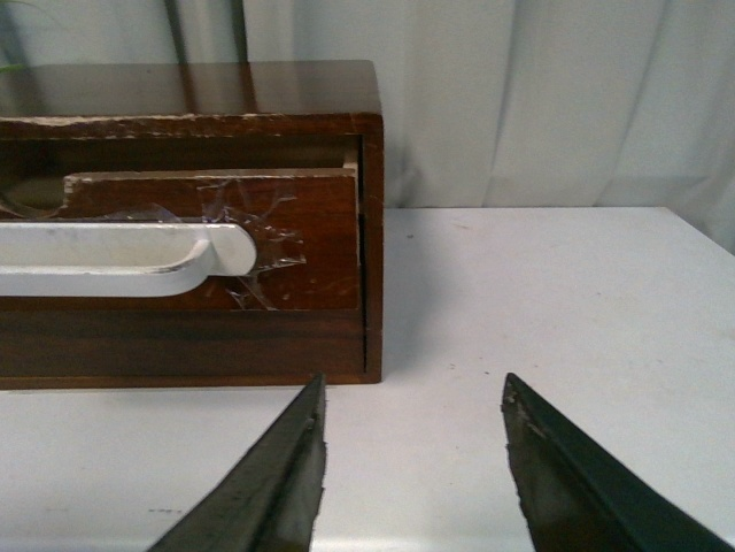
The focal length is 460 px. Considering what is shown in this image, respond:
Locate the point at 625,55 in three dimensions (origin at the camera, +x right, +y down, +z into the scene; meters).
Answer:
(0.300, -0.263, 0.529)

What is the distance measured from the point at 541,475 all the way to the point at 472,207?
2.035 feet

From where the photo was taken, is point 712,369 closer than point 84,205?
No

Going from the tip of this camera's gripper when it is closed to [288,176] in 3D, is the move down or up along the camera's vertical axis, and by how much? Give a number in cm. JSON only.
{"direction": "up", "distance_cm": 7.3}

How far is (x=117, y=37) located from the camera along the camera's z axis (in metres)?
0.510

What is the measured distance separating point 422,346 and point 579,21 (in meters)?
0.408

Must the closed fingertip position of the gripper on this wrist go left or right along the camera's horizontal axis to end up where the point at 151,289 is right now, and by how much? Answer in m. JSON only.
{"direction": "left", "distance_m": 0.108}

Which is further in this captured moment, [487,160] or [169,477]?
[487,160]

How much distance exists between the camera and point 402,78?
1.793 feet

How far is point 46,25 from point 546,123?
0.601 metres

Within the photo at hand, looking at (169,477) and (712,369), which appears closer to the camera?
(169,477)

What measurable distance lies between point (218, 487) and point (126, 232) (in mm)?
196

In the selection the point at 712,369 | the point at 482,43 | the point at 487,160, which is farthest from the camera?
the point at 487,160

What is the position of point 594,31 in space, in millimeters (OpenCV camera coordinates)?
(257, -283, 514)

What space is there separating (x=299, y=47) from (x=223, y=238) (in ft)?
1.234

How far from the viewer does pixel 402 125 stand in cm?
58.3

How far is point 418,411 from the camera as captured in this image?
352mm

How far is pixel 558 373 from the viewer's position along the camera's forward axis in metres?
0.386

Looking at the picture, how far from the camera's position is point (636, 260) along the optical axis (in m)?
0.543

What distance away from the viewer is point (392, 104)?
566 millimetres

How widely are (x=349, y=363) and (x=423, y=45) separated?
15.03 inches

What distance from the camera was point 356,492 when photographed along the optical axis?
0.967 ft

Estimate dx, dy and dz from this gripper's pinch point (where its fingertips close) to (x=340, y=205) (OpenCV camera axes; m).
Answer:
(-0.022, -0.060, 0.126)

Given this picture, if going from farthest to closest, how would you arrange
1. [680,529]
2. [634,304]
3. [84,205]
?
[634,304]
[84,205]
[680,529]

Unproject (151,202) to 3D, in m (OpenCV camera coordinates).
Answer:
(-0.107, -0.039, 0.224)

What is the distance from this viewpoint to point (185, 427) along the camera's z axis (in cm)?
34.1

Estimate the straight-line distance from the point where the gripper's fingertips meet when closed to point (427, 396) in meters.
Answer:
0.276
